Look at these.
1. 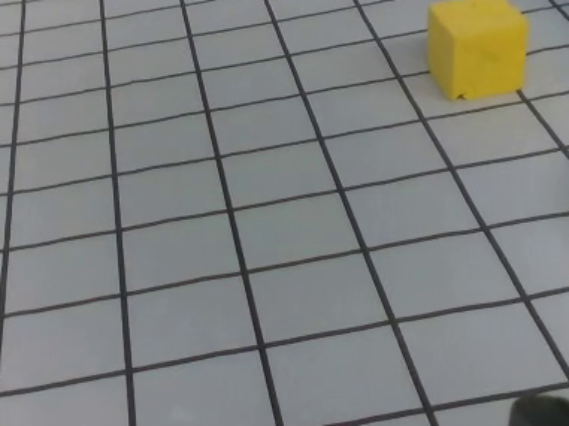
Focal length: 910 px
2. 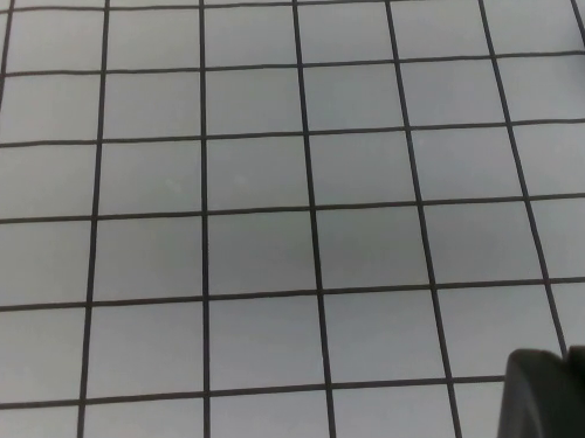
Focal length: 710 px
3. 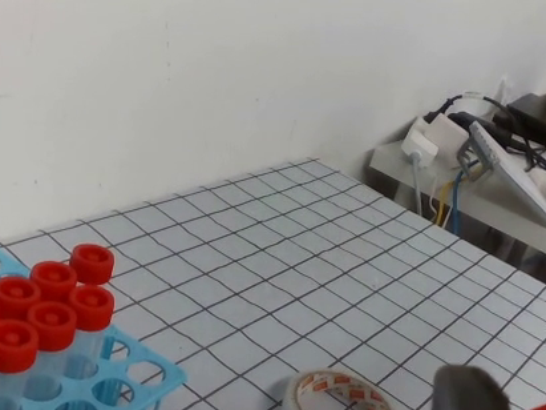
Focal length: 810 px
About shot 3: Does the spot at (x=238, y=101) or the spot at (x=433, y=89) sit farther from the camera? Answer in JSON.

{"result": "spot at (x=433, y=89)"}

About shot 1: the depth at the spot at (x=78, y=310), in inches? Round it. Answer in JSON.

{"result_in": 15}

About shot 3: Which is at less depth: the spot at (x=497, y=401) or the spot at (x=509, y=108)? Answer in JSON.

{"result": "spot at (x=497, y=401)"}

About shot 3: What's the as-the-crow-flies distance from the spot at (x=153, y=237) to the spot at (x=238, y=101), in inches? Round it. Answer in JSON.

{"result_in": 8}

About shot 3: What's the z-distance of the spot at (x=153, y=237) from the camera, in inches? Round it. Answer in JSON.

{"result_in": 30}

